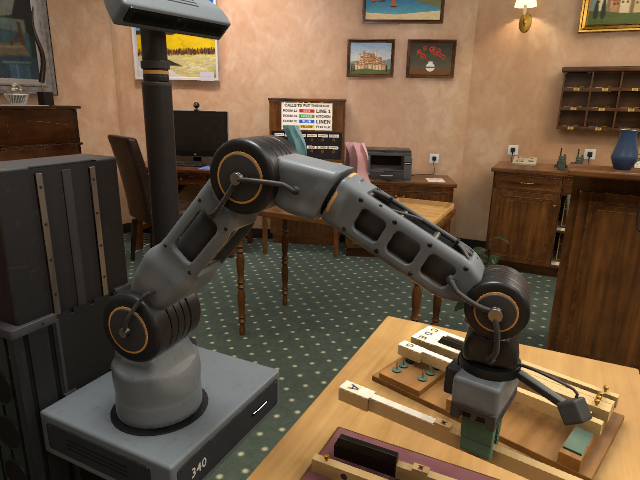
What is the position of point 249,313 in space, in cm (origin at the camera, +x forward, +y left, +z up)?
(316.2, 46.0, -47.9)

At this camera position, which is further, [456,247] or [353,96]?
[353,96]

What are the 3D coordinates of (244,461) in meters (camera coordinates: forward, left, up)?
(1.863, 0.290, -0.851)

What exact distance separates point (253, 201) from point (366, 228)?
0.144 meters

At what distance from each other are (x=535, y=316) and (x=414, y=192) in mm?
1425

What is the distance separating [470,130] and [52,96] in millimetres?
3531

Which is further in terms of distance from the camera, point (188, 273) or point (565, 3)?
point (565, 3)

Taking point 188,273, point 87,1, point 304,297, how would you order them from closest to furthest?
point 188,273, point 304,297, point 87,1

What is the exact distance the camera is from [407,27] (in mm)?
4248

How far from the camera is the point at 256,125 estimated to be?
4.610 m

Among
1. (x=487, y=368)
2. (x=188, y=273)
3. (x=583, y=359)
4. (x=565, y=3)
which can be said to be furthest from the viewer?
(x=565, y=3)

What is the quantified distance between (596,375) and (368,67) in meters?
3.850

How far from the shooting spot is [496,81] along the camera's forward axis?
422.1 cm

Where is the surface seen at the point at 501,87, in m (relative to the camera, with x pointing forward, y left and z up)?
(4.215, -1.578, 1.326)

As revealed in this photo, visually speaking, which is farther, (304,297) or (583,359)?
(304,297)

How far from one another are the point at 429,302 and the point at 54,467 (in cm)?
282.5

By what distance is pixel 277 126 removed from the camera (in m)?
4.433

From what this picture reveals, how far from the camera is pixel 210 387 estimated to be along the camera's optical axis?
0.882 meters

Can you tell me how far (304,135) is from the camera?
4.426 metres

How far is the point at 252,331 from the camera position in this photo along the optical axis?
291.6 centimetres

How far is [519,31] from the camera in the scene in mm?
4054

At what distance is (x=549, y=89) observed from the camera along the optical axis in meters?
4.058

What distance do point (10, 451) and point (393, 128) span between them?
4095 millimetres
